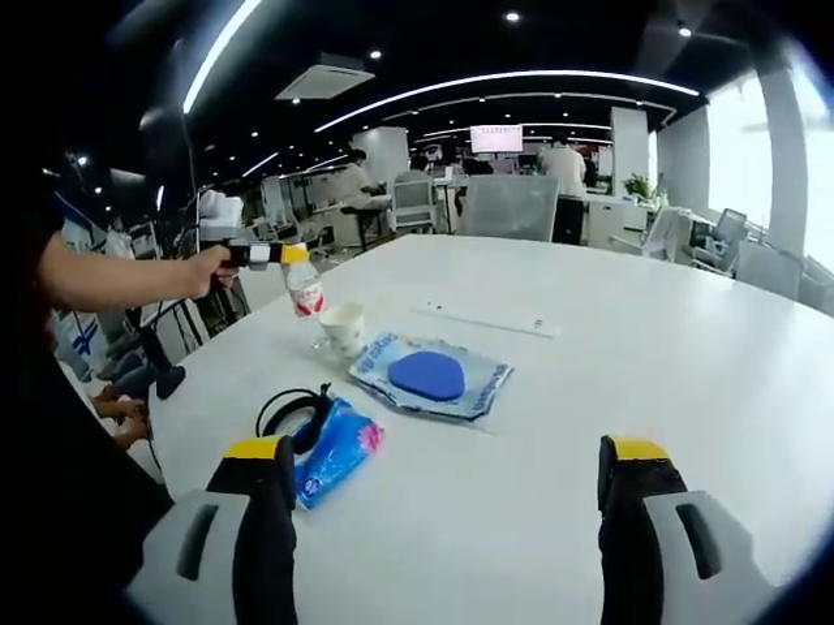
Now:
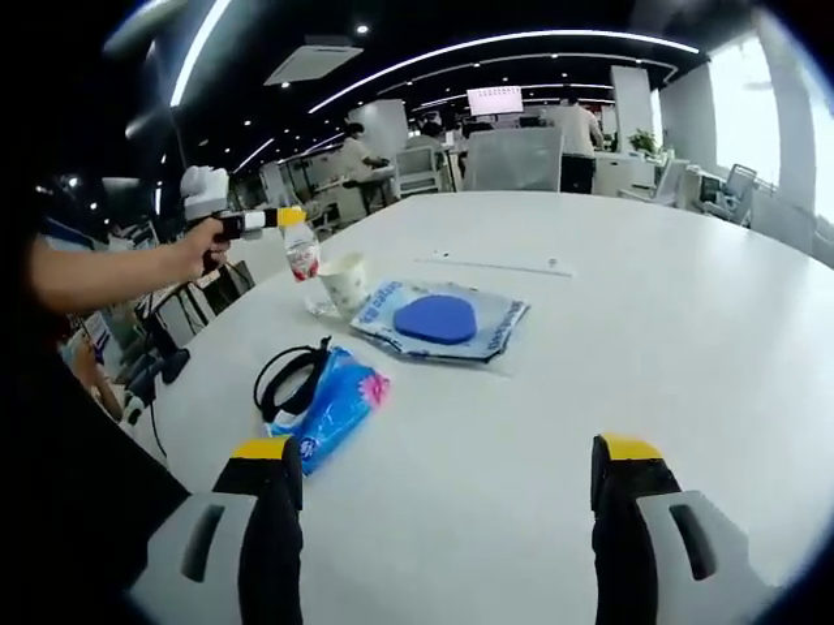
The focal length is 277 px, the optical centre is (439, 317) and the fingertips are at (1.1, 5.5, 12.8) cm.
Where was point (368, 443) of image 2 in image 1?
[364, 488]
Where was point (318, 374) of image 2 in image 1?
[321, 422]
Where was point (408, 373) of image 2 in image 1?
[402, 424]
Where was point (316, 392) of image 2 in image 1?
[319, 438]
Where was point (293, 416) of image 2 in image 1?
[296, 455]
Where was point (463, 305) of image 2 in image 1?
[452, 364]
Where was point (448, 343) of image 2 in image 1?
[439, 400]
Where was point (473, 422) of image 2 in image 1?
[459, 474]
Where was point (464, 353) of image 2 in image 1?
[453, 411]
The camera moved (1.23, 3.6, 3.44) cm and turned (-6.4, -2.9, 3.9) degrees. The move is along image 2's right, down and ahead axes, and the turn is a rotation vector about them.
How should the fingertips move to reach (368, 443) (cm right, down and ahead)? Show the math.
In image 1: (364, 488)
Lens distortion: too large to triangulate
Depth by eye ≈ 23.0 cm
Right of the camera ≈ -6.6 cm
Down from the camera ≈ 11.6 cm
Offset = (right, down, depth) − fingertips = (-6.6, 11.6, 23.0) − (1.1, 5.5, 12.8) = (-7.7, 6.1, 10.2) cm
Is that point where the fingertips would close? no
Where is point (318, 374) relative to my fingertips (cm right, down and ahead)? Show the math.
In image 1: (321, 422)
Lens distortion: too large to triangulate
Depth by eye ≈ 28.0 cm
Right of the camera ≈ -13.3 cm
Down from the camera ≈ 6.3 cm
Offset = (right, down, depth) − fingertips = (-13.3, 6.3, 28.0) − (1.1, 5.5, 12.8) = (-14.4, 0.8, 15.2) cm
Is that point where the fingertips would close? no
